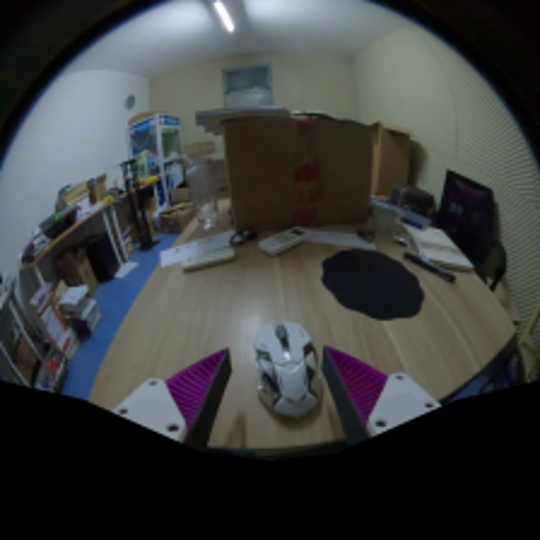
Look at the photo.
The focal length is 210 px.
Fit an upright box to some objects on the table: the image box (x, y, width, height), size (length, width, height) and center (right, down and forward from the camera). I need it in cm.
white computer mouse: [253, 321, 70, 96]; [11.4, 6.6, 4.0]; [1.8, 10.6, 21.2] cm

